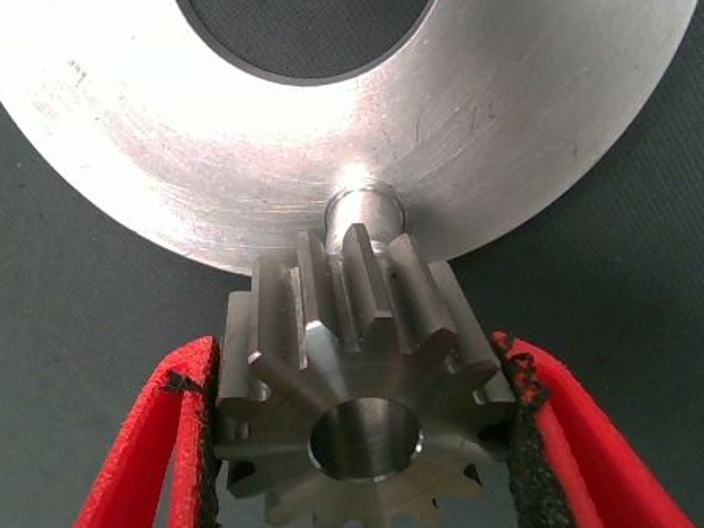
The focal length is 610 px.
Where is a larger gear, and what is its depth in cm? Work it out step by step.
Location: (362, 393)
Endpoints: (221, 378), (508, 386)
Size in pixels = sqrt((508 - 221)**2 + (386 - 378)**2) = 287 px
Physical size ~ 3.9 cm
Depth = focal length * physical size / size in pixels = 610 * 3.9 / 287 = 8.3 cm
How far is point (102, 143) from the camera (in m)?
0.128
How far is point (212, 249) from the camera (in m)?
0.136
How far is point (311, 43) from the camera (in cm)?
12.3
